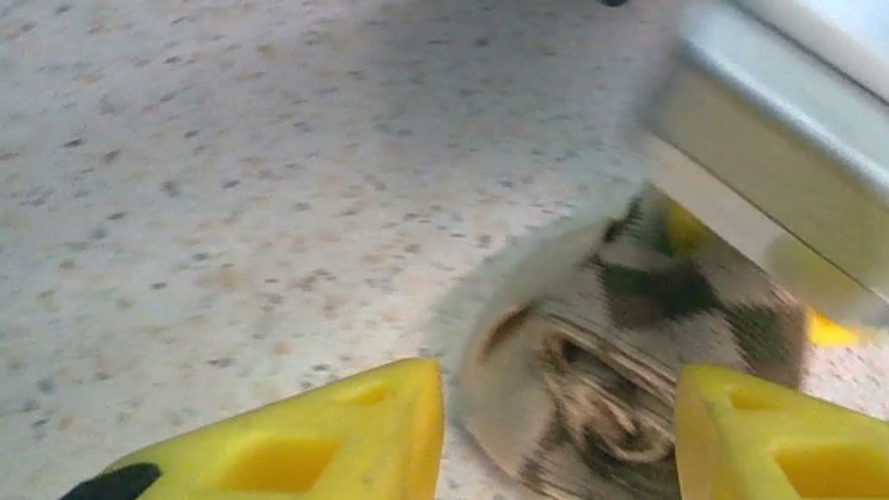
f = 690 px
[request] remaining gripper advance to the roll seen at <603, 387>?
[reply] 0.035 metres
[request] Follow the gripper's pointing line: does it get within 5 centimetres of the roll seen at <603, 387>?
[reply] yep
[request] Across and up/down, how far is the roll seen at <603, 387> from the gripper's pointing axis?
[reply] 0.009 metres to the right, 0.034 metres down
